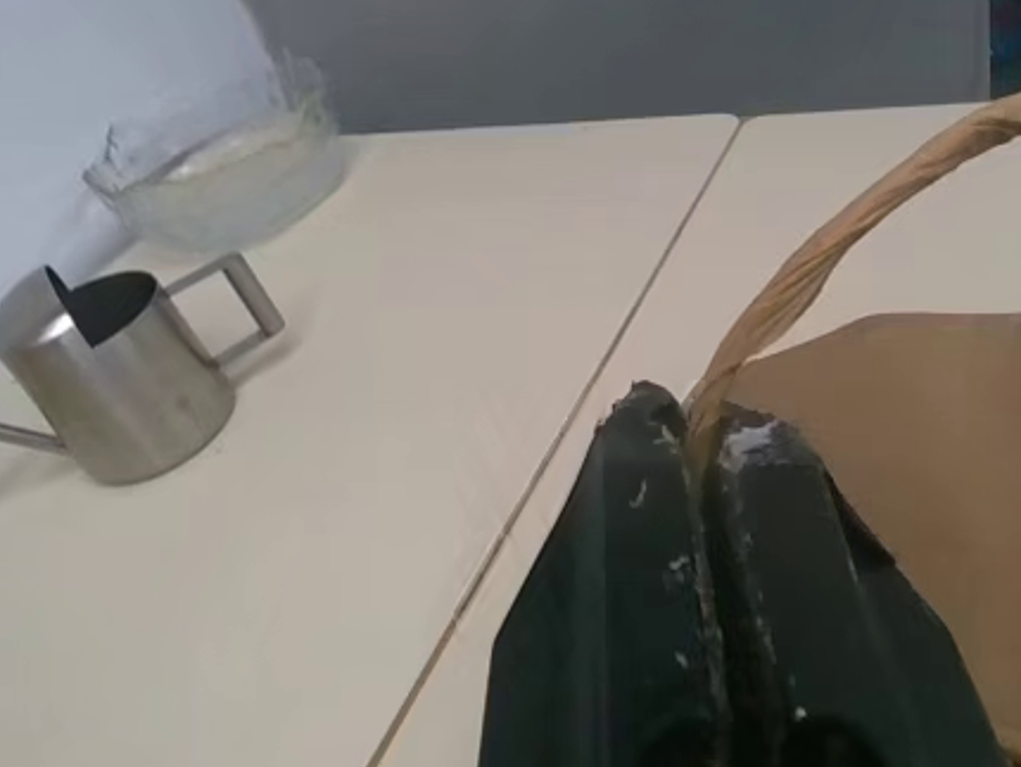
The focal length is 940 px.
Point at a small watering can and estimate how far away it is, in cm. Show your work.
Location: (108, 355)
Edge pixels: (58, 277), (72, 457)
Apparent size = √((72 − 58)² + (457 − 277)²) = 181 px
Physical size ≈ 8.2 cm
Distance from the camera = focal length × physical size ÷ apparent size = 940 × 8.2 ÷ 181 = 42.6 cm
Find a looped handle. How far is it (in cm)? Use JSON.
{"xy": [798, 281], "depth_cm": 9.5}
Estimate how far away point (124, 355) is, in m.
0.40
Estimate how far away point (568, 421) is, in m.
0.38
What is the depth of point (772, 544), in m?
0.07
